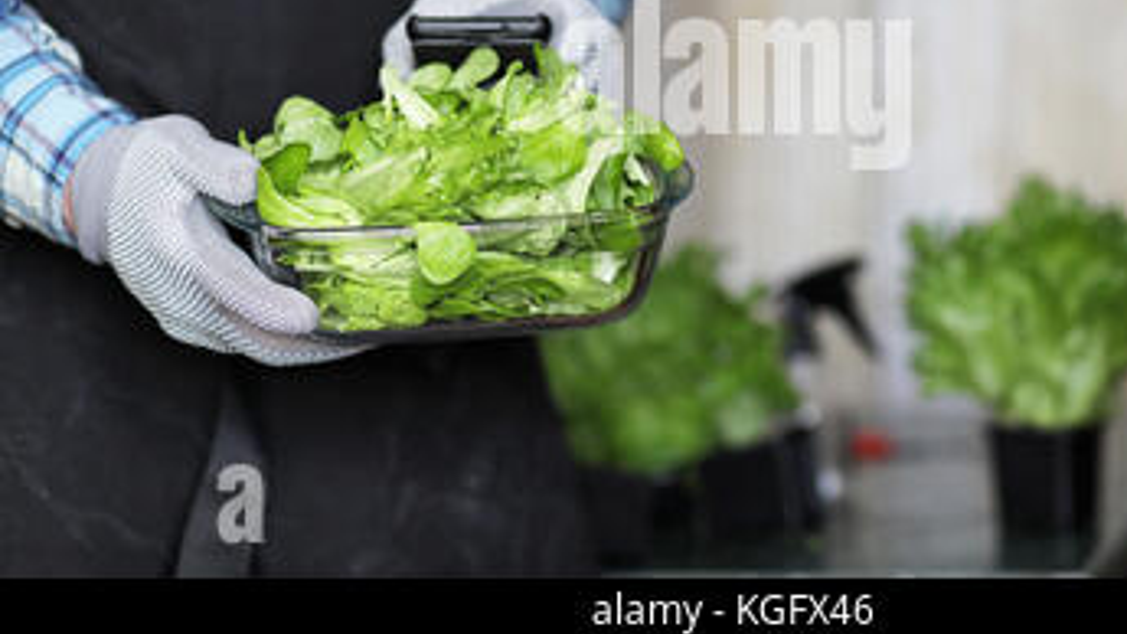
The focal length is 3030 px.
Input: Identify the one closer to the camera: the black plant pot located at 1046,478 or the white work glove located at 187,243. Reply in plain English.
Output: Of the black plant pot located at 1046,478 and the white work glove located at 187,243, nearest the camera position is the white work glove.
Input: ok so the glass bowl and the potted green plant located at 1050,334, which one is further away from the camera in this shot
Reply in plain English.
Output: Measured from the camera, the farther of the glass bowl and the potted green plant located at 1050,334 is the potted green plant.
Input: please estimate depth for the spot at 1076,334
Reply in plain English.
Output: From the viewpoint of this photo, the spot at 1076,334 is 2.2 metres away.
